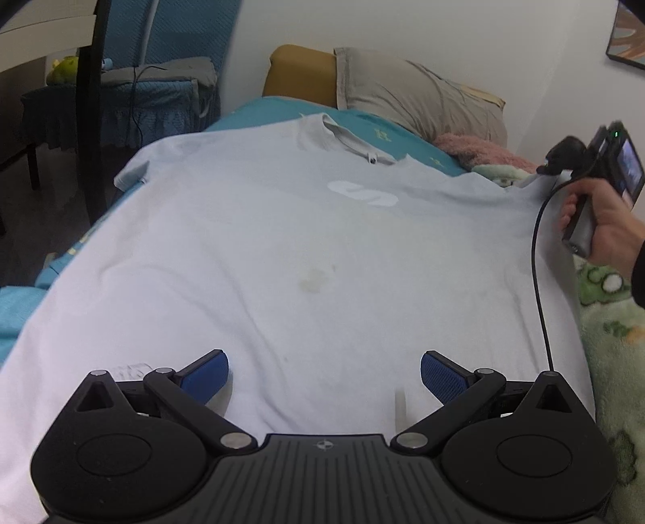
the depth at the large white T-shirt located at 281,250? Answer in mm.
257 mm
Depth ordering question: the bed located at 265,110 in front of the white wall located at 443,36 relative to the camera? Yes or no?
yes
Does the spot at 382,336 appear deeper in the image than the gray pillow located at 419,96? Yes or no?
no
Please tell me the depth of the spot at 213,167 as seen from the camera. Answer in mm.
332 mm
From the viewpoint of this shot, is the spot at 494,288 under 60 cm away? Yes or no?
yes
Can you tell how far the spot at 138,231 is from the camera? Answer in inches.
8.7 in
